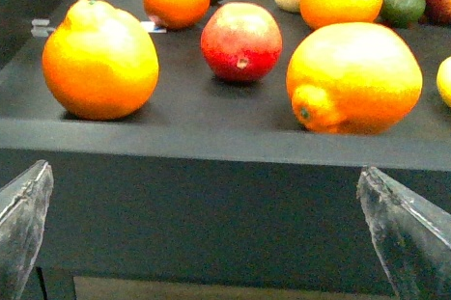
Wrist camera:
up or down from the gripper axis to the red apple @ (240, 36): down
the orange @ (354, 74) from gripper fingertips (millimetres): 189
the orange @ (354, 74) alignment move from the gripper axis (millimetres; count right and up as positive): (112, -44)
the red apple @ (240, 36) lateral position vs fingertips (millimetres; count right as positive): 54
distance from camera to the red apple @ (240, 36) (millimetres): 337
